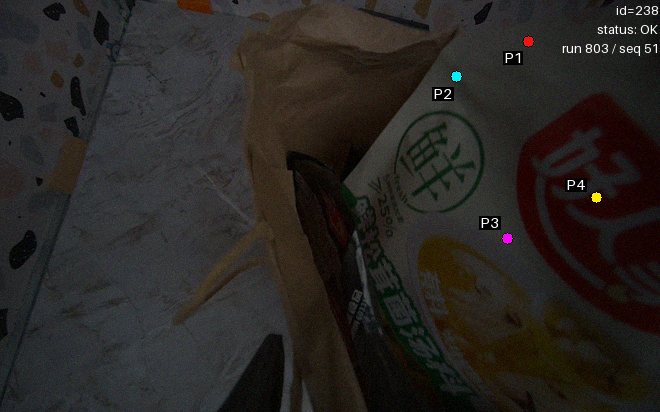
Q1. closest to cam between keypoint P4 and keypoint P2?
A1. The nearer one is keypoint P4.

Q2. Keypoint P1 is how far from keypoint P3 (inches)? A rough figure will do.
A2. Close to 2in.

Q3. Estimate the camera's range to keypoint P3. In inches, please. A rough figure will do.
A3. Maybe 3in.

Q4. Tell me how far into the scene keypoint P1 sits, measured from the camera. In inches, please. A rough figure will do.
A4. 3in.

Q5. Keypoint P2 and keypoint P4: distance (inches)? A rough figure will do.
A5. ~2in

